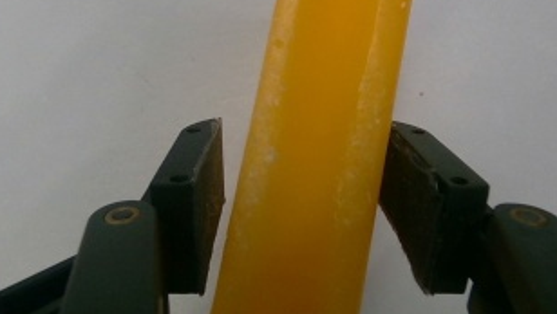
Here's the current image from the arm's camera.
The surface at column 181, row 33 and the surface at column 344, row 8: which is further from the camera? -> The surface at column 181, row 33.
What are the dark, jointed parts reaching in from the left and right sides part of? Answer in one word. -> Gripper
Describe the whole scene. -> A long yellow-orange object with pale, whitish scuffs runs at a slight tilt from the top of the photo to the bottom. Dark gripper fingers with worn, brownish inner faces sit on either side of it. The background is a plain, pale grey surface with a few tiny specks.
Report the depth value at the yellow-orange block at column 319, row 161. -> 7.7cm.
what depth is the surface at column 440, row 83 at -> 15.3cm.
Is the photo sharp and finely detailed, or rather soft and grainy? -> It is rather soft and grainy, with little fine detail.
